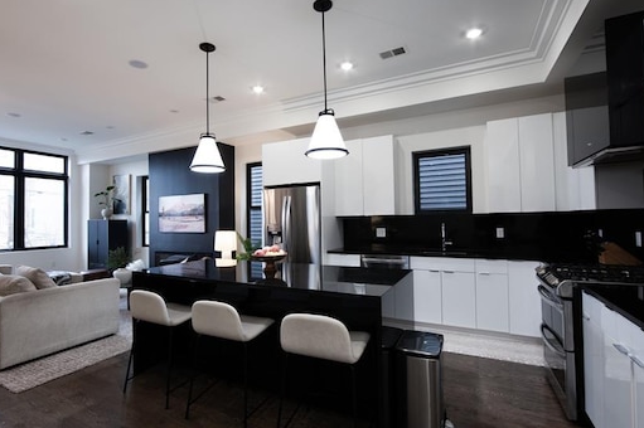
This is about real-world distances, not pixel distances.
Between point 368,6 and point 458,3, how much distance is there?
738mm

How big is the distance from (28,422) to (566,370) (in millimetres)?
3714

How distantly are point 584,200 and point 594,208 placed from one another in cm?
21

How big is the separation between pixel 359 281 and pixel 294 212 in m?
2.47

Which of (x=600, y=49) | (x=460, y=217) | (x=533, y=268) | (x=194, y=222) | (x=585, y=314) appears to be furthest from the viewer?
(x=194, y=222)

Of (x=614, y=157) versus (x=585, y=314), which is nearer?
(x=585, y=314)

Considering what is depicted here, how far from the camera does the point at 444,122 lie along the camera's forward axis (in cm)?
452

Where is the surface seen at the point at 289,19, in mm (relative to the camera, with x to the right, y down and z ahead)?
(-294, -1716, 2901)

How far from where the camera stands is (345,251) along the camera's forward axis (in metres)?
4.53

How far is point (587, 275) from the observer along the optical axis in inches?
96.4

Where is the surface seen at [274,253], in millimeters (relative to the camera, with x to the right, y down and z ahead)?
(-392, 320, 2662)

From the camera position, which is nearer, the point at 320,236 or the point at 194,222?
the point at 320,236

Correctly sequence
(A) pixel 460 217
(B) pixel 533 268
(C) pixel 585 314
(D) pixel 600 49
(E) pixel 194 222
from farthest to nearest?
(E) pixel 194 222
(A) pixel 460 217
(B) pixel 533 268
(D) pixel 600 49
(C) pixel 585 314

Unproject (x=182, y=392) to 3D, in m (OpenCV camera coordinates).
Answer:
(-1.15, 1.46, 2.66)

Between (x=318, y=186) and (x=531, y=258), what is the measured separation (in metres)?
2.60

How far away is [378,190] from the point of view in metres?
4.58

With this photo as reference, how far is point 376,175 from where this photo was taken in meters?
4.58

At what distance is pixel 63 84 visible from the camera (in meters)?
4.09

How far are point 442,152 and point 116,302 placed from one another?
460 cm

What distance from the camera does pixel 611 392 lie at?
183 centimetres

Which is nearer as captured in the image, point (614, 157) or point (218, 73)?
point (614, 157)

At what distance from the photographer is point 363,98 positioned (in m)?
4.43

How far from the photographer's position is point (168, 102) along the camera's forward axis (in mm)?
4831
